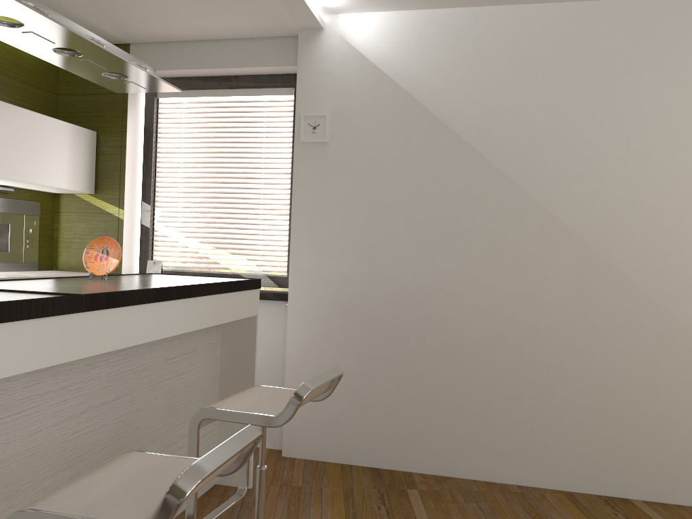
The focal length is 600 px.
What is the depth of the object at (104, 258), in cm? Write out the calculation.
Edge pixels: (103, 236), (103, 279)
True size ~ 19.2 cm
Apparent size = 279 - 236 = 43 px
Depth = focal length * true size / apparent size = 600 * 19.2 / 43 = 267.9 cm
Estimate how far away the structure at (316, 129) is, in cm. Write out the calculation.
Edge pixels: (300, 127), (329, 127)
True size ~ 18.0 cm
Apparent size = 329 - 300 = 29 px
Depth = focal length * true size / apparent size = 600 * 18.0 / 29 = 372.4 cm
